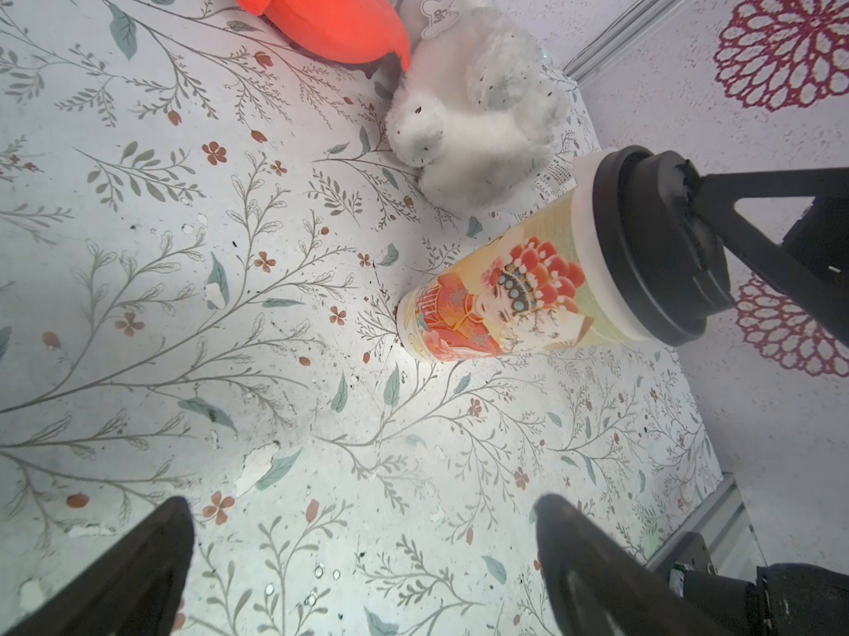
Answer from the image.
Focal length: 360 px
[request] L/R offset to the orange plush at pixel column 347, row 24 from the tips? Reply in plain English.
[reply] That's 20 millimetres to the left.
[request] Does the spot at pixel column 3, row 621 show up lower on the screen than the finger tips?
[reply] Yes.
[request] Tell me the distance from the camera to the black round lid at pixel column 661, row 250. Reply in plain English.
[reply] The camera is 144 millimetres from the black round lid at pixel column 661, row 250.
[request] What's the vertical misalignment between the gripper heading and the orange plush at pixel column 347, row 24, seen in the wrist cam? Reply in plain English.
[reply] 143 millimetres up in the tool frame.
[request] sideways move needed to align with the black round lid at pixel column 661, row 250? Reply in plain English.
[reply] 114 millimetres to the right, more or less.
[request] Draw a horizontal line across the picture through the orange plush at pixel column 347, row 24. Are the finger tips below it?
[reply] Yes.
